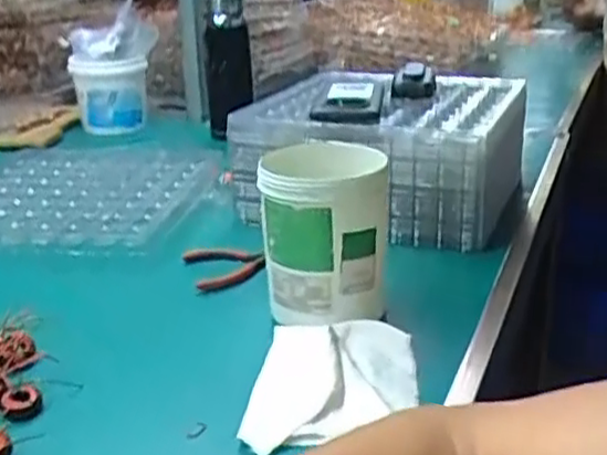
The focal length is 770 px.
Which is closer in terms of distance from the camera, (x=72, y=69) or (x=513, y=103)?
(x=513, y=103)

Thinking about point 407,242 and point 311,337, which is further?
point 407,242

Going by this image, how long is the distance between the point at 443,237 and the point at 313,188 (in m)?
0.25

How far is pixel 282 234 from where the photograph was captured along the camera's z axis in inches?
23.84

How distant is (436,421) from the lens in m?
0.33

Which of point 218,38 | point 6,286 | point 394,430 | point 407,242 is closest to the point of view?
point 394,430

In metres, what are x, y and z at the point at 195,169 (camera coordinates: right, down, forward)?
(-0.135, -0.072, 0.963)

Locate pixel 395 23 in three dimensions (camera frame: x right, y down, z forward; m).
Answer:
(0.167, -0.370, 1.392)

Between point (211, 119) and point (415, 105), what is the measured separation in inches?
17.39

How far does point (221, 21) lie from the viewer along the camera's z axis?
1.10 metres

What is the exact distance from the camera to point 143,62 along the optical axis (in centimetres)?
121.2

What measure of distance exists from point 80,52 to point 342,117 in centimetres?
60.1

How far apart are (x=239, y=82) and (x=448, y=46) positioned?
52.3cm

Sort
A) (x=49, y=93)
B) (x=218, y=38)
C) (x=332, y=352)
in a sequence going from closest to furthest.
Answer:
(x=332, y=352)
(x=218, y=38)
(x=49, y=93)

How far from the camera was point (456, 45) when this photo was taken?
148.5 cm

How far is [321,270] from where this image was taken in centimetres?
60.5

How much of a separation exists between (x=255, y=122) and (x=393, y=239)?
0.642 feet

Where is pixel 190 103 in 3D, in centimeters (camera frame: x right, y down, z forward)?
(-18.2, -20.1, 124.9)

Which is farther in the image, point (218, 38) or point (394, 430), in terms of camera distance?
point (218, 38)

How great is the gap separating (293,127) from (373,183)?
21.4 cm

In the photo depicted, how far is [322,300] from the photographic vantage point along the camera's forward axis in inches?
24.11

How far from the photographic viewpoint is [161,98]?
4.636ft

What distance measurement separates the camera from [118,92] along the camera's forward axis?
1.19 meters
